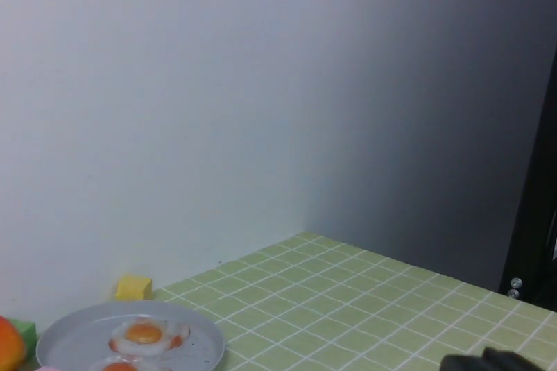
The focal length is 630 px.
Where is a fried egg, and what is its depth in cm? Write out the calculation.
Location: (145, 335)
Edges: (111, 332), (183, 341)
Size in the image = sqrt((183 - 111)**2 + (341 - 332)**2) = 73 px
Actual size ~ 8.2 cm
Depth = focal length * actual size / size in the image = 630 * 8.2 / 73 = 70.8 cm
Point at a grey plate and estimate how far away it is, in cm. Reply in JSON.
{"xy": [71, 348], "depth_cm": 67.9}
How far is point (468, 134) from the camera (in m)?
1.40
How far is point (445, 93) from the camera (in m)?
1.26
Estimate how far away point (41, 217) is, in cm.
65.3
